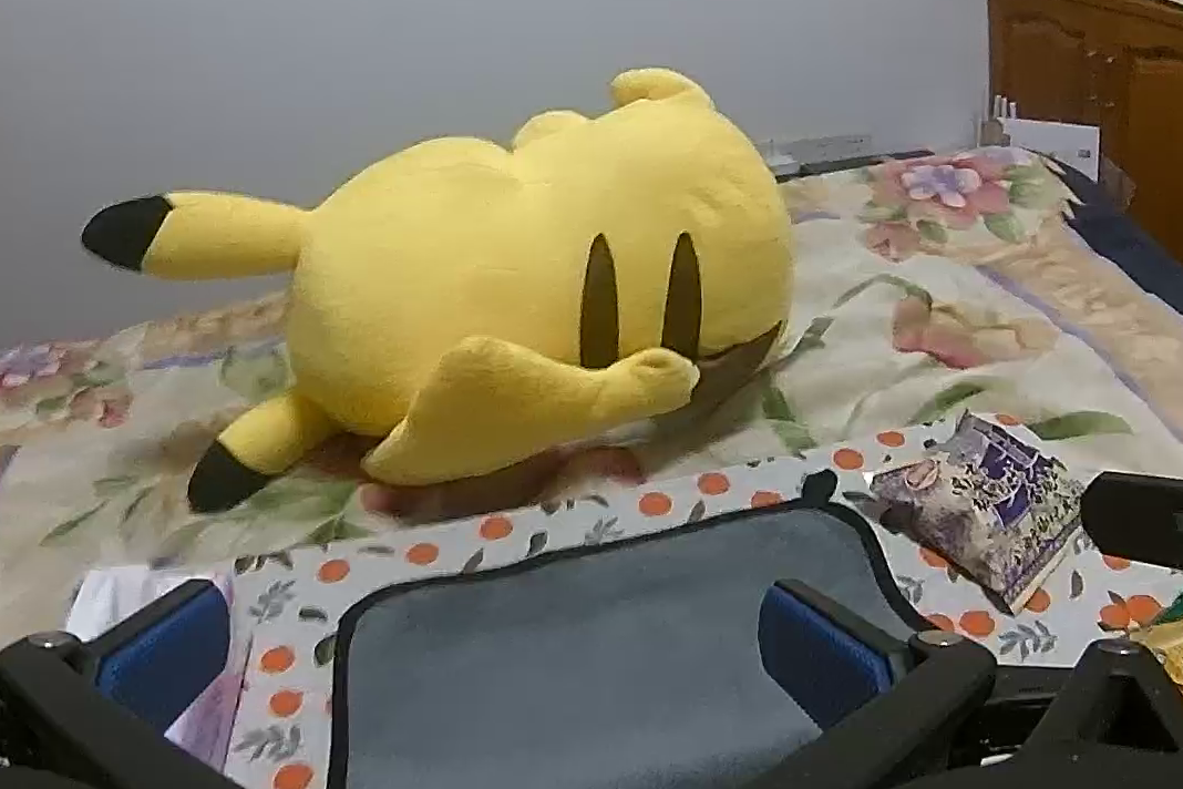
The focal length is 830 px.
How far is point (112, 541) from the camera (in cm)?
59.9
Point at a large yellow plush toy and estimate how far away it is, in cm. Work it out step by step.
Pixel: (525, 283)
Edges: (413, 145), (499, 478)
Apparent size = √((499 − 413)² + (478 − 145)²) = 344 px
Real size ≈ 25.2 cm
Distance from the camera = focal length × real size ÷ apparent size = 830 × 25.2 ÷ 344 = 60.8 cm
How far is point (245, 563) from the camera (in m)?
0.530
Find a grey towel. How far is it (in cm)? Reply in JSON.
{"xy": [580, 648], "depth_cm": 41.1}
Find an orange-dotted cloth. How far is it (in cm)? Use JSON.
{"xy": [492, 538], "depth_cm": 51.9}
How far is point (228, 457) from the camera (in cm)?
62.0
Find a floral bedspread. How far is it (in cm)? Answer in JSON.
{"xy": [990, 294], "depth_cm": 71.3}
